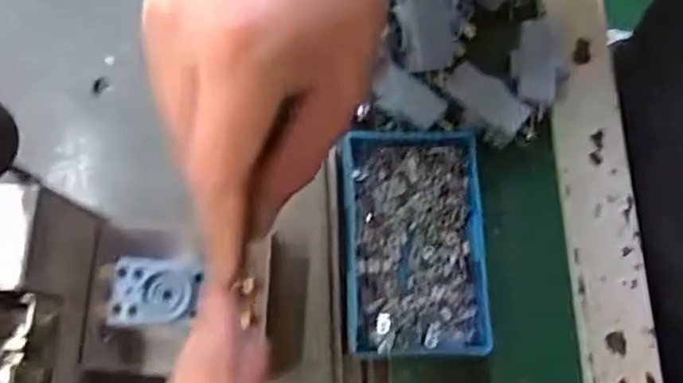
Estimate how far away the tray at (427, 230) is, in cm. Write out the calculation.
Edges: (413, 132), (421, 355)
Actual span ≈ 11.7 cm
Span in pixels = √((421 - 413)² + (355 - 132)²) = 223 px
Focal length ≈ 630 px
Depth = focal length · actual span / span in pixels = 630 · 11.7 / 223 = 33.1 cm
